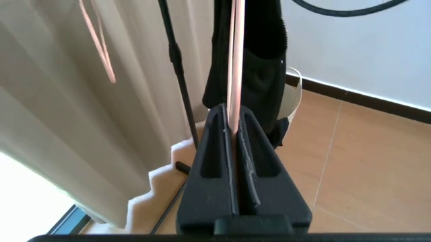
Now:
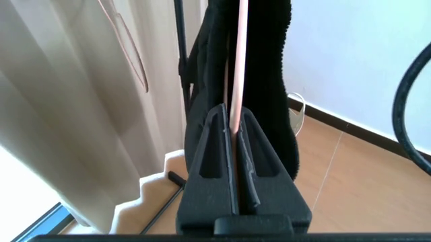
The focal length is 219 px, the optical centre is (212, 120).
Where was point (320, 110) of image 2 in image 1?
[318, 82]
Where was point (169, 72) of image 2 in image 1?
[161, 62]
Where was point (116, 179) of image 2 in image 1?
[125, 175]
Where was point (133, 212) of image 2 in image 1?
[145, 206]
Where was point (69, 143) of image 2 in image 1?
[72, 145]
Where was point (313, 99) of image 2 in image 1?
[310, 73]
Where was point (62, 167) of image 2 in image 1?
[70, 169]
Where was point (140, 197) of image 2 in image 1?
[151, 190]
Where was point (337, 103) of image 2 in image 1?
[333, 72]
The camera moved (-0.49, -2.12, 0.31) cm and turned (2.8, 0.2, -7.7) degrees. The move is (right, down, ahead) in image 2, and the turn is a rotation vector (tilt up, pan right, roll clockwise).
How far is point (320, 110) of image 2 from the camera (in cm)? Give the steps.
Match in image 1: (318, 82)
Lens distortion: small
Without the rotation = (318, 82) rotated by (-2.8, -0.2, 7.7) degrees = (320, 107)
Shift in y = 107 − 110 = -3 px, too small to triangulate
Depth ≈ 161.3 cm
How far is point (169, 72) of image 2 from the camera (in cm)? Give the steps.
Match in image 1: (161, 62)
Lens distortion: small
Without the rotation = (161, 62) rotated by (-2.8, -0.2, 7.7) degrees = (168, 67)
Shift in y = 67 − 72 = -5 px, too small to triangulate
Depth ≈ 87.1 cm
